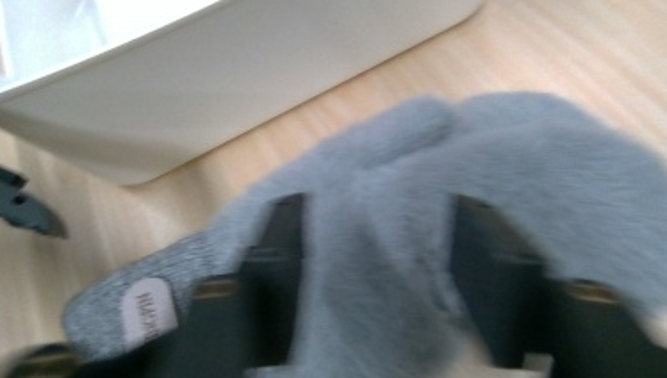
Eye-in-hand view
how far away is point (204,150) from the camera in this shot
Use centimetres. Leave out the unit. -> 21.9
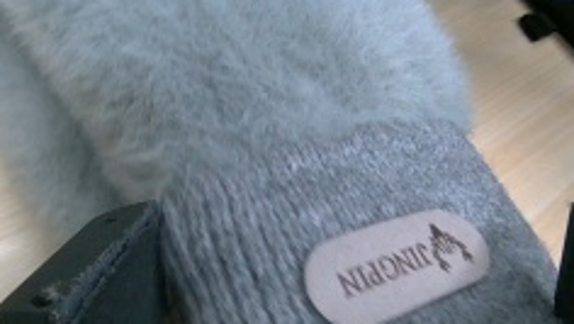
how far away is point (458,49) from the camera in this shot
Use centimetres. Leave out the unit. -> 22.1
